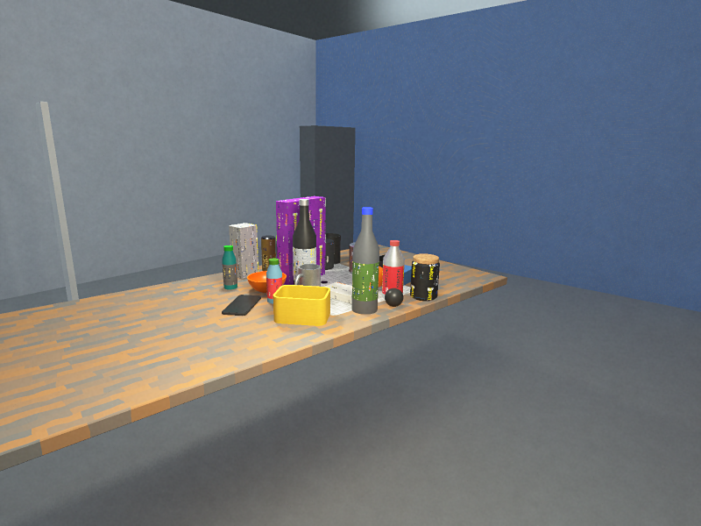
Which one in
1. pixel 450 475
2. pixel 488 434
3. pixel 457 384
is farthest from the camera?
pixel 457 384

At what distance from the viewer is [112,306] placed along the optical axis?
4.151 ft

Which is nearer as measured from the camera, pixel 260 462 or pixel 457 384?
pixel 260 462

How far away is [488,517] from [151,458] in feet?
4.314

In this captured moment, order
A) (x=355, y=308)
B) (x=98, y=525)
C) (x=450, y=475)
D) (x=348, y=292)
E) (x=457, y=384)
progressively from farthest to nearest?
1. (x=457, y=384)
2. (x=450, y=475)
3. (x=98, y=525)
4. (x=348, y=292)
5. (x=355, y=308)

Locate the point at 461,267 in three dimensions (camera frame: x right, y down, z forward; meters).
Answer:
(0.446, 0.019, 1.735)

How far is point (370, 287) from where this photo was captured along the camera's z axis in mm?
1219

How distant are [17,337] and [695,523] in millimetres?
2171

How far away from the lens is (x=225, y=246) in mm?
1405

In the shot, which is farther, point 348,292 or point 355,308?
point 348,292

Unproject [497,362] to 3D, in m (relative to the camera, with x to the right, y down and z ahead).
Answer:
(0.877, 0.594, 2.575)

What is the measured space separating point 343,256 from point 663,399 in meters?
1.835

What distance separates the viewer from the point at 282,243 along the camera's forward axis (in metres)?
1.435

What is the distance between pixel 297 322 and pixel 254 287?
0.289 metres

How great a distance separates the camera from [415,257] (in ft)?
4.417

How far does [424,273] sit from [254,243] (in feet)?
2.049

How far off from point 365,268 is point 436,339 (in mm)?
1813

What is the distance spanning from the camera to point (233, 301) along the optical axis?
1.301 m

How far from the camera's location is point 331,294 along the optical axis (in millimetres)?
1360

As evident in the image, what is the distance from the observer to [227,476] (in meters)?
1.658

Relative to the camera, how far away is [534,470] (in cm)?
171.8

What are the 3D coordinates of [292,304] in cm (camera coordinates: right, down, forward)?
(-15.5, 11.1, 114.5)

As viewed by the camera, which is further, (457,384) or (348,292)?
(457,384)
